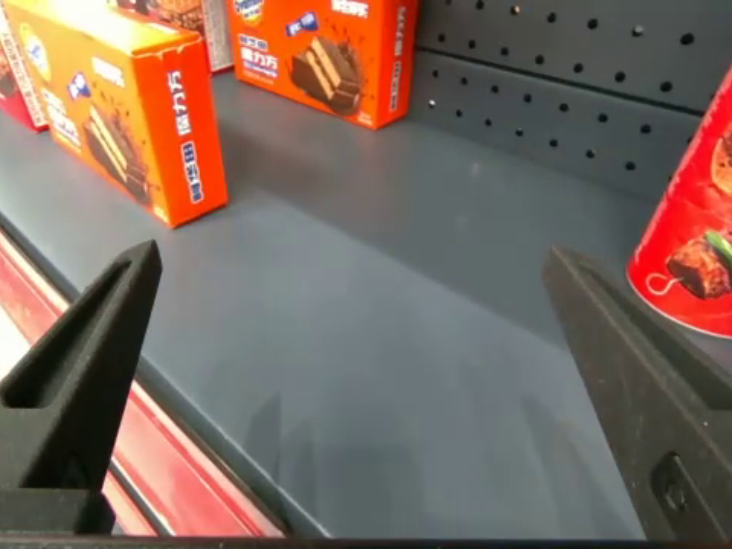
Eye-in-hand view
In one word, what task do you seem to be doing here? Restocking
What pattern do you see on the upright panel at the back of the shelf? It has rows of small round holes.
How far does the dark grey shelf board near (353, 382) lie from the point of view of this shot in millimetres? 222 millimeters
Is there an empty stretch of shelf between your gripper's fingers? Yes, there is.
